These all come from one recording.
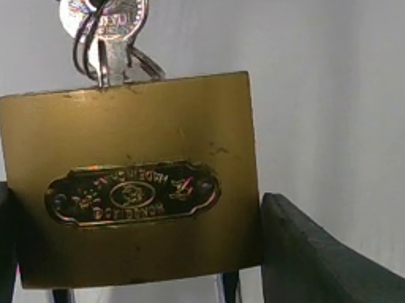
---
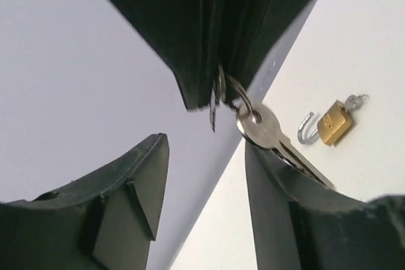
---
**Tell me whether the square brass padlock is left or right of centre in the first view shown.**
Left

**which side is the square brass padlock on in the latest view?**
Right

